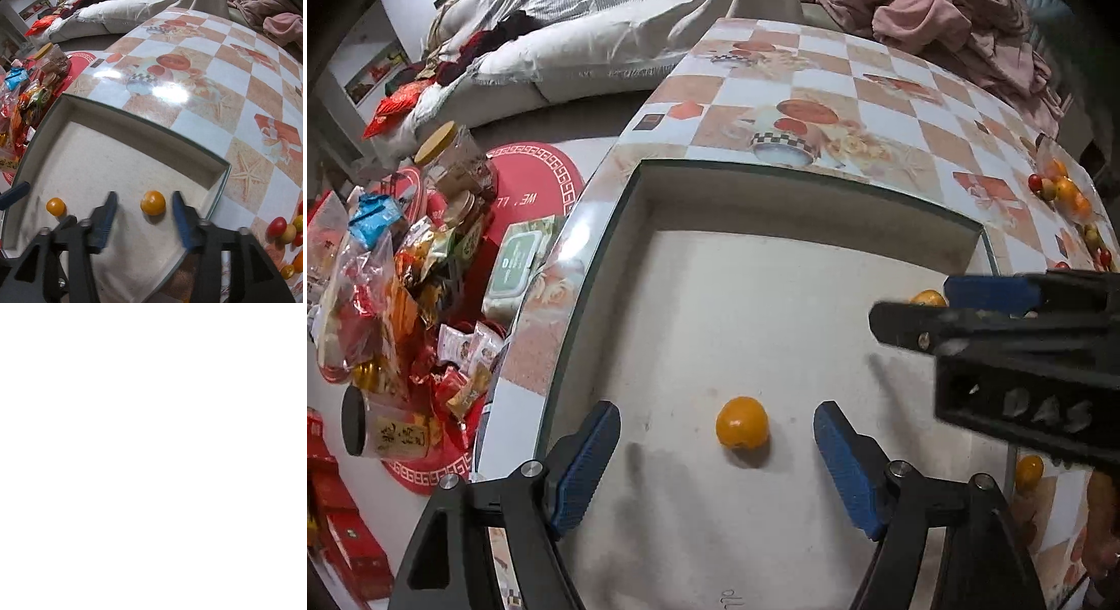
Prompt: Measured from the camera, is pixel (181, 61) farther than the bench at (241, 93)?
Response: yes

Prompt: Measured from the camera, is pixel (43, 76) farther than pixel (235, 137)?
Response: yes

Prompt: Measured from the camera, is pixel (192, 43) farther than pixel (163, 164)?
Response: yes

Prompt: Measured from the camera, is pixel (234, 60) farther than pixel (186, 181)?
Response: yes

